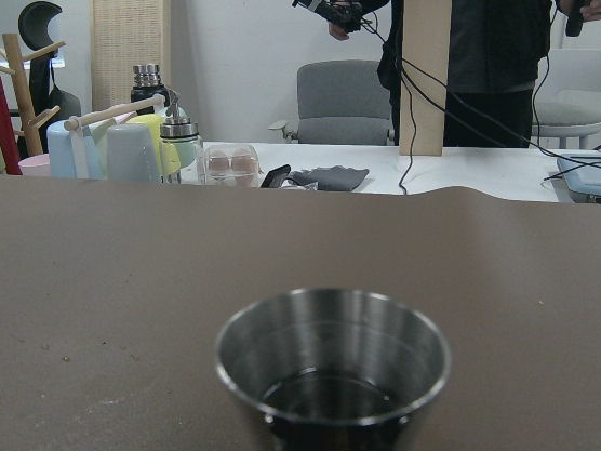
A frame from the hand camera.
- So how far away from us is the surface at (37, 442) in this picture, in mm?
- Roughly 267 mm from the viewpoint.
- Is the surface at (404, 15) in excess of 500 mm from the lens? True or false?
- true
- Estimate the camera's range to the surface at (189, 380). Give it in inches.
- I'd say 12.7 in.
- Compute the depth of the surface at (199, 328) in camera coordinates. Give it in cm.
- 37.2 cm from the camera.
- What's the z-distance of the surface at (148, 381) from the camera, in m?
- About 0.318 m.
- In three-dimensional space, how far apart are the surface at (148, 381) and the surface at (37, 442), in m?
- The distance is about 0.070 m.
